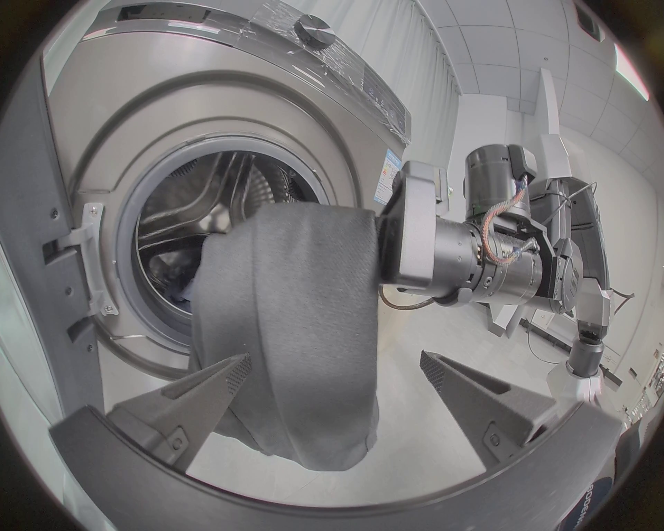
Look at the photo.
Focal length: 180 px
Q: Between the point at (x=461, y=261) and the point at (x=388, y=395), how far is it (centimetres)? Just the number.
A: 69.7
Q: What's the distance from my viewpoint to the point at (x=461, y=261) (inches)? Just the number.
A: 3.6
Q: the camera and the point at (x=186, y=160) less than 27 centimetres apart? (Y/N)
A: Y
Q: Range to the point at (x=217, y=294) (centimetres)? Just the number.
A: 9.7
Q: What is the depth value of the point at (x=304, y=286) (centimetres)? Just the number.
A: 8.7
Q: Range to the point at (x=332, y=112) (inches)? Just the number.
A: 8.2
